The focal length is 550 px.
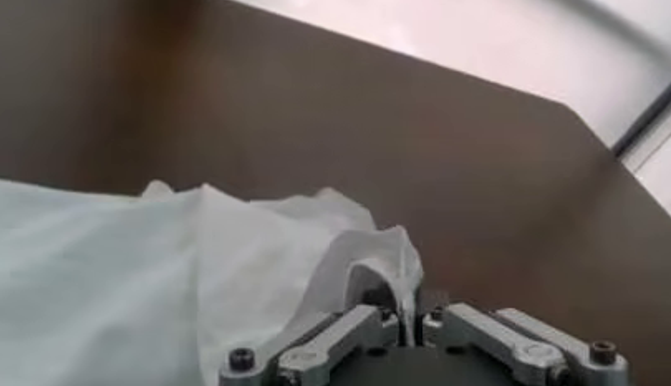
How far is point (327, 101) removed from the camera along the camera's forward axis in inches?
19.95

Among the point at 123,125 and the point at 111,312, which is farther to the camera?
the point at 123,125

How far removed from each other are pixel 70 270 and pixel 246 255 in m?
0.089

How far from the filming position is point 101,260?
0.285m

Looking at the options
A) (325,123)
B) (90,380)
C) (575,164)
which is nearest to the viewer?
(90,380)

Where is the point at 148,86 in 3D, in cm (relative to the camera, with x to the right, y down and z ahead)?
(-13.5, -7.7, 40.4)

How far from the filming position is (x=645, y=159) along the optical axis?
1.384m

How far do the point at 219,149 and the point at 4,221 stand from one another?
14.6cm

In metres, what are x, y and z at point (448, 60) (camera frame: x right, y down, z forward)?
(0.205, -0.240, 0.966)

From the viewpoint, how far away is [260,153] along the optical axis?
411 mm

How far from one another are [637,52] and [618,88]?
0.094m

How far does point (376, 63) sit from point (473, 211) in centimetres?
21.8

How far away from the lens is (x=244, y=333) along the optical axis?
298 millimetres

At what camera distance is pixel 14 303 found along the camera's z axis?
253mm

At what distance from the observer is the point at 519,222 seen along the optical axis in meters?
0.525

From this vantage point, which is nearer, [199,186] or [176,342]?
[176,342]

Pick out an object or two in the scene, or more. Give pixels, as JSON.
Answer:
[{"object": "T-shirt", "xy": [352, 260]}]

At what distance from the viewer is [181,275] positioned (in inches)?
11.76
